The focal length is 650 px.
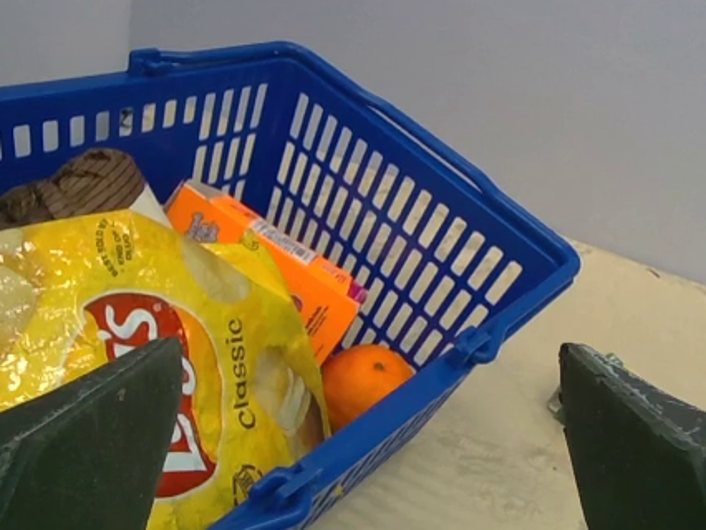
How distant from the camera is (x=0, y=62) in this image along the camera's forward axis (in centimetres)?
50.2

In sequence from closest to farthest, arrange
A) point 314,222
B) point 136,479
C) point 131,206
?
1. point 136,479
2. point 131,206
3. point 314,222

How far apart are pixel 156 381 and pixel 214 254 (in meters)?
0.205

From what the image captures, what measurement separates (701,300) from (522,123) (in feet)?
1.103

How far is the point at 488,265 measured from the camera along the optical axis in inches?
21.79

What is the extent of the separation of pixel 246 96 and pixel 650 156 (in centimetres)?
49.4

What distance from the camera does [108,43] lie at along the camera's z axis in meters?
0.696

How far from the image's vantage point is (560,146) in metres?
0.744

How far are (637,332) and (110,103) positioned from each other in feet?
1.929

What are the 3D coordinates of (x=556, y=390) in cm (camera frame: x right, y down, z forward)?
(18.8, 11.6, 58.8)

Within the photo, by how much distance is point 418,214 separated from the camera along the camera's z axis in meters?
0.585

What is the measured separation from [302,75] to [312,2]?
23.5 centimetres

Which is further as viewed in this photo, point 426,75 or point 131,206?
point 426,75

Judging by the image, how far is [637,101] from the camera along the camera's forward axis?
0.695 m

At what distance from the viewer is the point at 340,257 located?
52.0cm

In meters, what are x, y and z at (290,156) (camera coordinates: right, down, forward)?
(-0.052, -0.092, 0.547)

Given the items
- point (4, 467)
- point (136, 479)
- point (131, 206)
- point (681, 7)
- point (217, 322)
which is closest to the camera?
point (4, 467)

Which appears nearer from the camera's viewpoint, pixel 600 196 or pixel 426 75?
pixel 426 75

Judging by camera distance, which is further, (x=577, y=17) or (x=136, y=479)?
(x=577, y=17)

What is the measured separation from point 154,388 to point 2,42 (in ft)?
1.523

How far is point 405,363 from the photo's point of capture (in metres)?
0.478

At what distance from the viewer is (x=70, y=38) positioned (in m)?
0.604

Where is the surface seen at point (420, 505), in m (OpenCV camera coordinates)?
(0.050, 0.177, 0.476)
